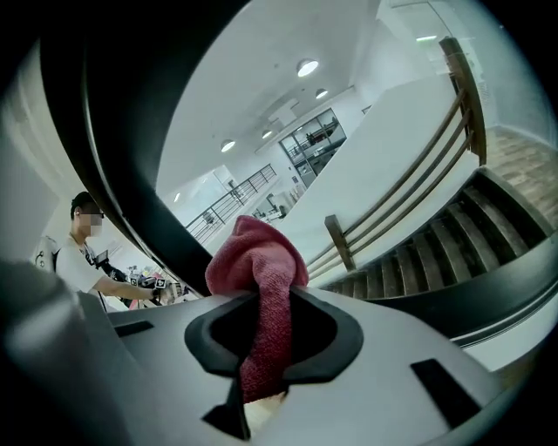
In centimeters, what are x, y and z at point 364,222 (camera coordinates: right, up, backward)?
(118.9, -2.4, -160.1)

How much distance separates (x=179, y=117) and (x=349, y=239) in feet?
16.132

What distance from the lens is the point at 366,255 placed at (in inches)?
73.68

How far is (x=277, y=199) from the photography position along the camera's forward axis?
932.2 cm

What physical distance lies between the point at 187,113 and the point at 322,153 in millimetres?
6621

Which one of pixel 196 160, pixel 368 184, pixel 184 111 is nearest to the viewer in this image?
pixel 368 184

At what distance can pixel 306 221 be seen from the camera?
206.9 centimetres

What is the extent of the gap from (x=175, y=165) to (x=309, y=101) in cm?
607.6

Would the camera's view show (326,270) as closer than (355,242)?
No

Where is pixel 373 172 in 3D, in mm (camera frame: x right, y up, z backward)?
(1079, 541, -1225)

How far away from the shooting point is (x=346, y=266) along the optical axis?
2.122m

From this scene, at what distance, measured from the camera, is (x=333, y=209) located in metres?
1.736

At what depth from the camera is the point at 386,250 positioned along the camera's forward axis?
5.337ft

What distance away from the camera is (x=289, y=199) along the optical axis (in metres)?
8.947

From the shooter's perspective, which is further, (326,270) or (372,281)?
(326,270)

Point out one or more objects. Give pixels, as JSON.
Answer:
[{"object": "cloth", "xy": [259, 260]}]

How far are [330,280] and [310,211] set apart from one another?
1732 mm

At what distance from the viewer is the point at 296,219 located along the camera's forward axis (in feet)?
7.030
